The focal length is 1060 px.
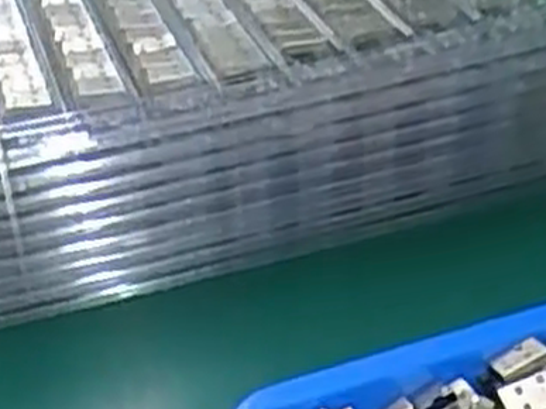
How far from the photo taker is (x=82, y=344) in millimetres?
419

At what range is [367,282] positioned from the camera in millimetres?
449

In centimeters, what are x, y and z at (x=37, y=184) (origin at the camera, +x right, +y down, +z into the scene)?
(-8.9, -0.8, 39.7)

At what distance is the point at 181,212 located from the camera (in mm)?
418

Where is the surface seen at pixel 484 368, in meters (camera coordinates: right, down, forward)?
(0.070, 0.055, 0.356)

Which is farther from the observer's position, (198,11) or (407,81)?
(198,11)

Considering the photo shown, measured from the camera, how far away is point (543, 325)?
36.1cm

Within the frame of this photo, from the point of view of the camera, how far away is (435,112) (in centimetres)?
43.2

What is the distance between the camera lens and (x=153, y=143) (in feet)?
1.310

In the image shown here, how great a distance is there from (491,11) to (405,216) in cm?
8.9

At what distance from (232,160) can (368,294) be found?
0.086 meters

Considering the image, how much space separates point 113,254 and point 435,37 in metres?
0.154

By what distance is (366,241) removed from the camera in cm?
45.0

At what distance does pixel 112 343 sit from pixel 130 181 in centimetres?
6.7

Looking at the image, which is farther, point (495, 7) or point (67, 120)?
point (495, 7)

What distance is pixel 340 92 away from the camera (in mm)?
417

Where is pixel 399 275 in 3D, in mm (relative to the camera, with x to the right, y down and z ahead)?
(53, 30, 453)

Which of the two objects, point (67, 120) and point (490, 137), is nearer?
point (67, 120)

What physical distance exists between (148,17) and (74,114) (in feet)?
0.247

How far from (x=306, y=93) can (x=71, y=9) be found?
0.139 m

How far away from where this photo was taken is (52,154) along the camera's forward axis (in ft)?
1.304
